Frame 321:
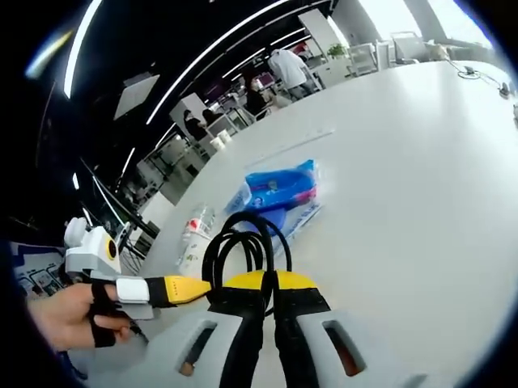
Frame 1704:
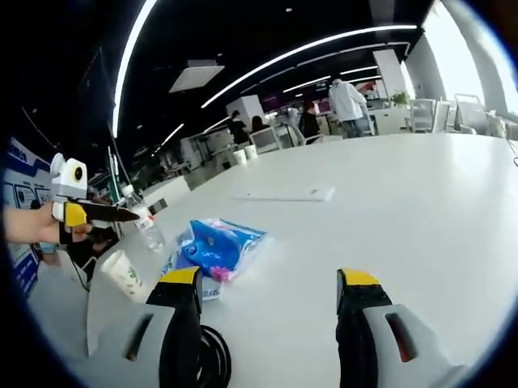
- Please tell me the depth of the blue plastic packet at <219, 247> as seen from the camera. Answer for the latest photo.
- The blue plastic packet at <219, 247> sits about 9.9 inches away.
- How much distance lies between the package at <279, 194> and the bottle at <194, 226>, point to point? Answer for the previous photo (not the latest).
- It comes to 7.8 inches.
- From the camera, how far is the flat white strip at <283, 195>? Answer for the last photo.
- Around 16.1 inches.
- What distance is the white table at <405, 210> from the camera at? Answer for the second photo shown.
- 8.0 inches.
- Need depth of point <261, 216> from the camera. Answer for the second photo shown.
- 13.8 inches or so.
